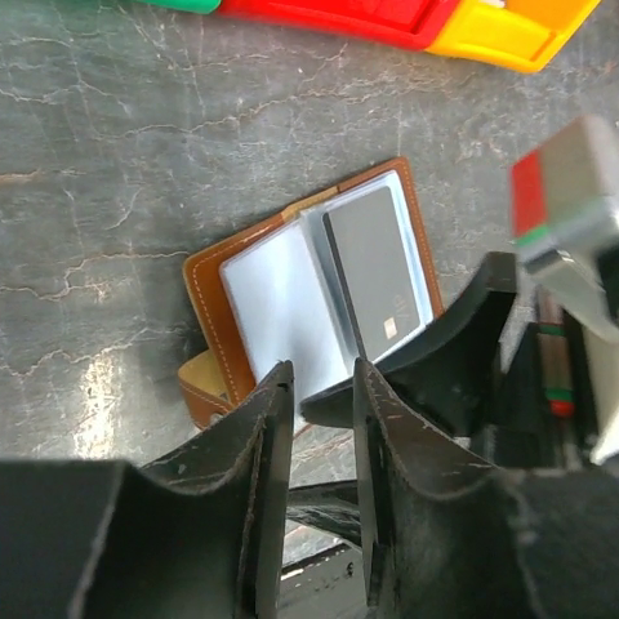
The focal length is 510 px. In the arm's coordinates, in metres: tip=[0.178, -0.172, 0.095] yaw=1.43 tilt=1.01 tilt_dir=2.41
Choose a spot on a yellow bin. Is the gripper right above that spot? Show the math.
Yellow bin: at (517, 35)
Where the gripper would land: (185, 343)
Error right in the image ≈ 0.188 m
Error up in the image ≈ 0.166 m
Image right, in the arm's axes = (cos(yaw), sin(yaw)) = (cos(1.43), sin(1.43)) = (0.140, 0.990)
Image up, in the arm's axes = (-sin(yaw), cos(yaw)) = (-0.990, 0.140)
Move = error right × image right + error up × image up = 0.188 × (0.140, 0.990) + 0.166 × (-0.990, 0.140) = (-0.138, 0.209) m
Goal = tip + move = (0.178, -0.172) + (-0.138, 0.209) = (0.040, 0.037) m
Length of the move = √((-0.138)² + 0.209²) = 0.250 m
Lined up (within 0.02 m)? 0.250 ≥ 0.02, so no
